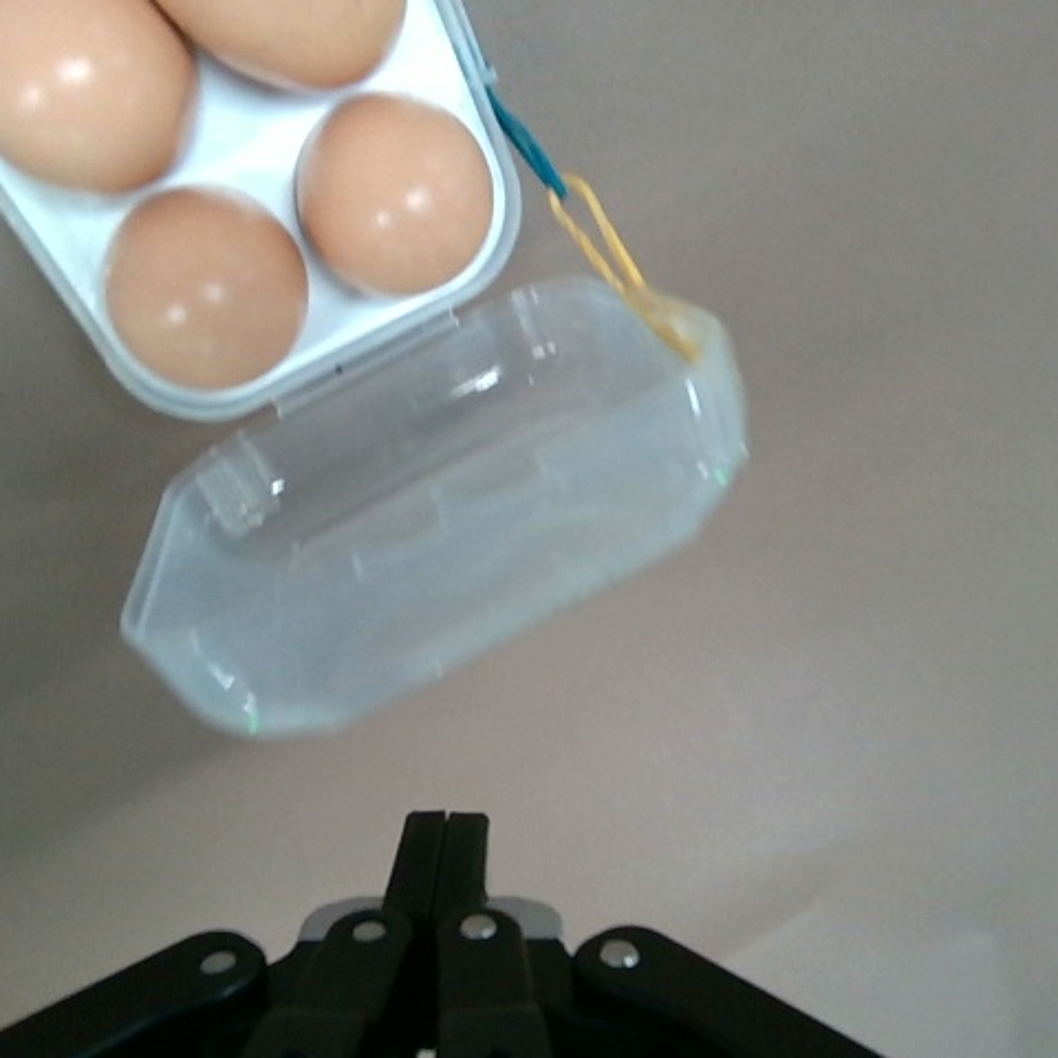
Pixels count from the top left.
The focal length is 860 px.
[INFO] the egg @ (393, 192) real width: 4.1 cm
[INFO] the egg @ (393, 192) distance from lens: 16.9 cm
